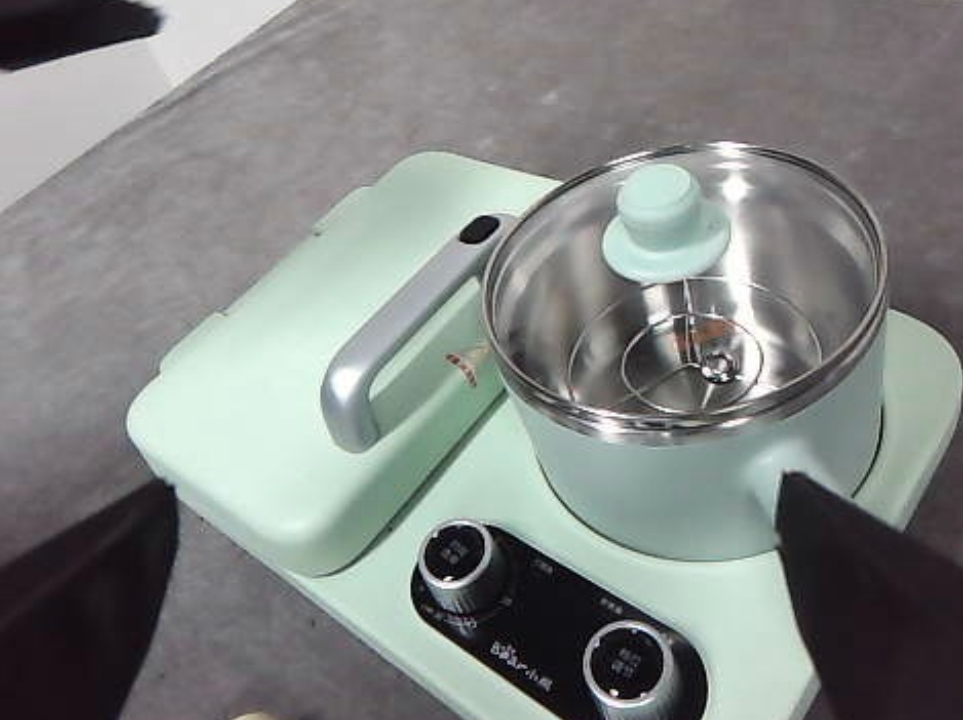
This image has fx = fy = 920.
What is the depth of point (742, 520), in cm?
34.7
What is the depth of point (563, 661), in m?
0.353
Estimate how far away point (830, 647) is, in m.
0.106
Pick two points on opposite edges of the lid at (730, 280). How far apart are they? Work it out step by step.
Real size ≈ 15.2 cm
Endpoints: (489, 333), (884, 247)
Size in pixels = √((884 − 489)² + (333 − 247)²) = 404 px
